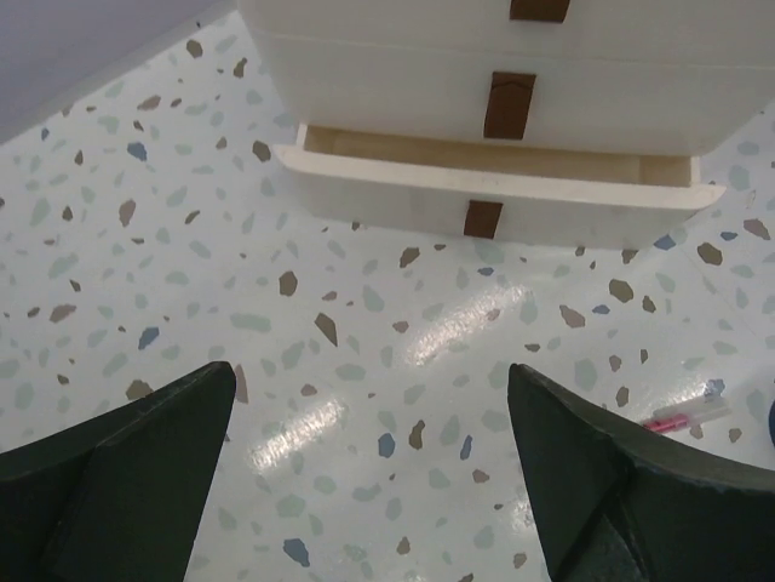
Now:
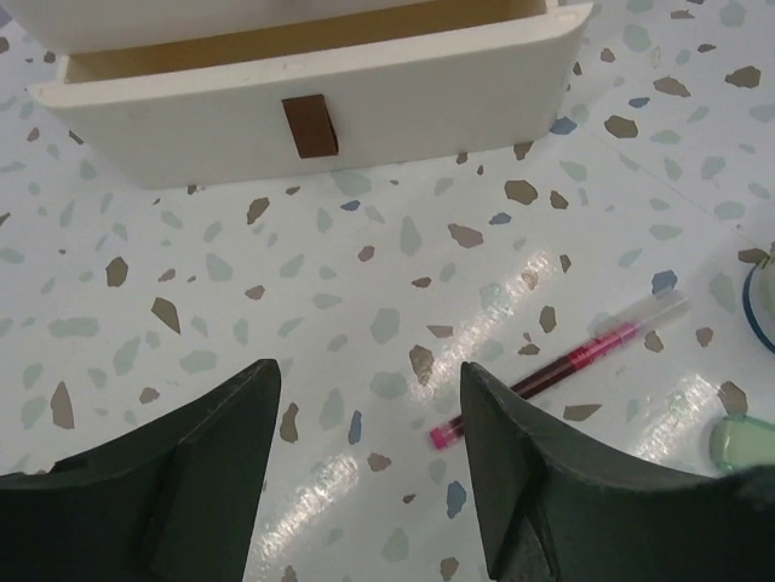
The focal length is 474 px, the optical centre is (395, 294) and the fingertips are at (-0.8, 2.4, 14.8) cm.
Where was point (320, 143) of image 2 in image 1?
[483, 229]
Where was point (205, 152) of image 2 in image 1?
[385, 210]
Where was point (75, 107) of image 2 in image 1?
[309, 173]
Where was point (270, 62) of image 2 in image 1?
[472, 174]
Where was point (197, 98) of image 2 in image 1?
[408, 188]
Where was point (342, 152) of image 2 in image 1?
[495, 236]
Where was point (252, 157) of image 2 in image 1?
[419, 219]
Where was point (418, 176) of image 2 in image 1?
[543, 258]
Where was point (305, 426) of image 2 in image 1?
[428, 439]
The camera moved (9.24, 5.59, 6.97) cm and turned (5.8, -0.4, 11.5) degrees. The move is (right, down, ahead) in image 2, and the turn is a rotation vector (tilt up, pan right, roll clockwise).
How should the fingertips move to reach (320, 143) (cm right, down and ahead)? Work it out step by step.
Same point in image 1: (483, 229)
Lens distortion: small
Without the rotation = (483, 229) rotated by (-5.8, 0.4, -11.5) degrees = (476, 261)
Disparity in x = 476 - 320 = 156 px
Pixels from centre = 476 - 395 = 81 px
Depth = (focal length * move right - pixels from centre * move ahead) / disparity = (474 * 9.24 - 81 * 6.97) / 156 = (4379.76 - 564.57) / 156 = 3815.19 / 156 = 24.5 cm
Right of the camera = (x - centre x) * depth / focal length = (320 - 395) * 24.5 / 474 = -3.9 cm
Down from the camera = (y - centre y) * depth / focal length = (143 - 294) * 24.5 / 474 = -7.8 cm
Offset = (right, down, depth) - fingertips = (-3.9, -7.8, 24.5) - (-0.8, 2.4, 14.8) = (-3.1, -10.2, 9.7) cm
Between the fingers? no
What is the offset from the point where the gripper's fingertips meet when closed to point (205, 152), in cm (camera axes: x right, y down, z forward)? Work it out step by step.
Same point in image 1: (385, 210)
Lens distortion: small
Without the rotation = (385, 210) rotated by (-5.8, 0.4, -11.5) degrees = (377, 262)
Disparity in x = 377 - 205 = 172 px
Pixels from centre = 377 - 395 = -18 px
Depth = (focal length * move right - pixels from centre * move ahead) / disparity = (474 * 9.24 - (-18) * 6.97) / 172 = (4379.76 - (-125.46)) / 172 = 4505.22 / 172 = 26.2 cm
Right of the camera: about -10.6 cm
Down from the camera: about -8.0 cm
Offset = (right, down, depth) - fingertips = (-10.6, -8.0, 26.2) - (-0.8, 2.4, 14.8) = (-9.8, -10.4, 11.4) cm
Between the fingers? no
